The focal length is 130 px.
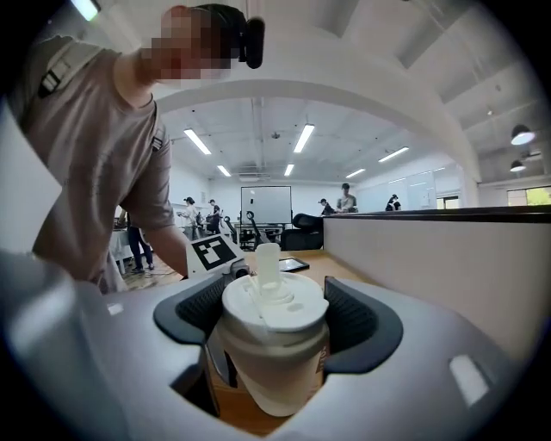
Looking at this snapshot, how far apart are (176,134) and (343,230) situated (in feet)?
15.718

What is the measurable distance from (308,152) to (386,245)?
5.278 meters

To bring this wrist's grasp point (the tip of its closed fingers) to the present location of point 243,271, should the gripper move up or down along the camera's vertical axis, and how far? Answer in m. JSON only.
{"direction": "down", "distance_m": 0.034}

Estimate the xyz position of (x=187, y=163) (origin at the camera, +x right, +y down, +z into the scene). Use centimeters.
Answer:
(-367.3, -224.2, 464.3)

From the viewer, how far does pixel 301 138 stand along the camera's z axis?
2.740 m

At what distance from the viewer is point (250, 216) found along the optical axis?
2662 mm

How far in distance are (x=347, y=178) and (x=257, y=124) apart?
512.1cm

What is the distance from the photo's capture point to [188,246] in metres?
0.190

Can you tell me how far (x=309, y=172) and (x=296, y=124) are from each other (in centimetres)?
294.5

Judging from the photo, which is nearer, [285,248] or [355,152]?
[285,248]

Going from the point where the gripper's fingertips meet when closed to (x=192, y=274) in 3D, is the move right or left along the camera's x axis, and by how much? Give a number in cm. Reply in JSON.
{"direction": "left", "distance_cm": 11.0}

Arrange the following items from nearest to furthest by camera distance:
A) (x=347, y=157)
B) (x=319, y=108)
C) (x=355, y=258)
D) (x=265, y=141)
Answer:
1. (x=355, y=258)
2. (x=319, y=108)
3. (x=265, y=141)
4. (x=347, y=157)

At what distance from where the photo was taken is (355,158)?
512.3 centimetres

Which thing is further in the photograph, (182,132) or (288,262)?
(182,132)

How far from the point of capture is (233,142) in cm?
393.4

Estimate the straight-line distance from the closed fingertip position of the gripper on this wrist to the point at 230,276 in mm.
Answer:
111

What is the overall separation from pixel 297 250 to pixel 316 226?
0.264 meters

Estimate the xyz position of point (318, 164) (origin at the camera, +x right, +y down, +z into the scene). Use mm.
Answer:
(2100, -2578, 5964)

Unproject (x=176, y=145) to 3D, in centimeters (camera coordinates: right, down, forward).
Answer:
(-330.7, -239.5, 342.0)

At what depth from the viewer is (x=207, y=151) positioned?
11.042ft

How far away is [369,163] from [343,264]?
665.3 cm

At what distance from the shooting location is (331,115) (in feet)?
9.269

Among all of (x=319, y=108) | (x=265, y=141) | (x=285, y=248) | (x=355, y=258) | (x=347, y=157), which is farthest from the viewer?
(x=347, y=157)

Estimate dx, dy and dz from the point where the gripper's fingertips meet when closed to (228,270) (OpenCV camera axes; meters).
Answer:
(-0.064, 0.030, 0.079)

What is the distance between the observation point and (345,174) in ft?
19.454

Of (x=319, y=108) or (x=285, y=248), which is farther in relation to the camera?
(x=319, y=108)

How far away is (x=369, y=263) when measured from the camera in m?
0.452
